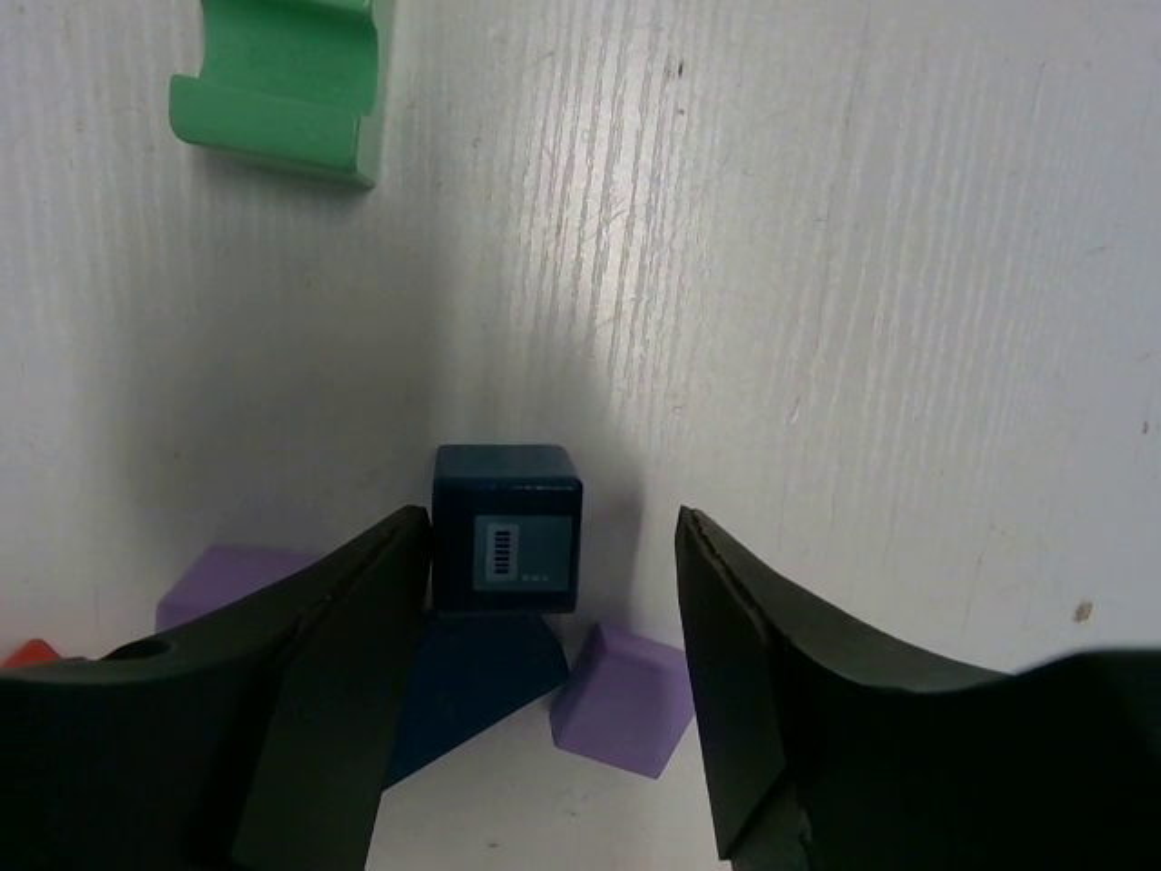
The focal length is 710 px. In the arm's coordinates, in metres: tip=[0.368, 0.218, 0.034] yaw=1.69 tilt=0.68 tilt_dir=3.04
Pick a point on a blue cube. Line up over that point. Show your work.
Blue cube: at (505, 499)
Where the gripper would land: (550, 525)
Error right in the image: about -0.010 m
Error up in the image: about 0.008 m
Image right, in the arm's axes = (cos(yaw), sin(yaw)) = (cos(1.69), sin(1.69)) = (-0.119, 0.993)
Image up, in the arm's axes = (-sin(yaw), cos(yaw)) = (-0.993, -0.119)
Move = error right * image right + error up * image up = -0.010 * (-0.119, 0.993) + 0.008 * (-0.993, -0.119) = (-0.007, -0.011) m
New position = tip + move = (0.368, 0.218) + (-0.007, -0.011) = (0.361, 0.207) m
Length of the move = sqrt((-0.007)^2 + (-0.011)^2) = 0.013 m
Lined up before moving (within 0.02 m)? 0.013 < 0.02, so yes
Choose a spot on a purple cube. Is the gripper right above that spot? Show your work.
Purple cube: at (623, 712)
Where the gripper would land: (550, 525)
Error right in the image: about 0.019 m
Error up in the image: about -0.053 m
Image right, in the arm's axes = (cos(yaw), sin(yaw)) = (cos(1.69), sin(1.69)) = (-0.119, 0.993)
Image up, in the arm's axes = (-sin(yaw), cos(yaw)) = (-0.993, -0.119)
Move = error right * image right + error up * image up = 0.019 * (-0.119, 0.993) + (-0.053) * (-0.993, -0.119) = (0.050, 0.025) m
New position = tip + move = (0.368, 0.218) + (0.050, 0.025) = (0.418, 0.243) m
Length of the move = sqrt(0.050^2 + 0.025^2) = 0.056 m
Lined up (within 0.02 m)? 0.056 >= 0.02, so no
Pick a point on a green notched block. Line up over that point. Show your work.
Green notched block: at (287, 89)
Where the gripper would land: (550, 525)
Error right in the image: about -0.046 m
Error up in the image: about 0.082 m
Image right, in the arm's axes = (cos(yaw), sin(yaw)) = (cos(1.69), sin(1.69)) = (-0.119, 0.993)
Image up, in the arm's axes = (-sin(yaw), cos(yaw)) = (-0.993, -0.119)
Move = error right * image right + error up * image up = -0.046 * (-0.119, 0.993) + 0.082 * (-0.993, -0.119) = (-0.076, -0.055) m
New position = tip + move = (0.368, 0.218) + (-0.076, -0.055) = (0.292, 0.163) m
Length of the move = sqrt((-0.076)^2 + (-0.055)^2) = 0.094 m
Lined up before moving (within 0.02 m)? 0.094 >= 0.02, so no
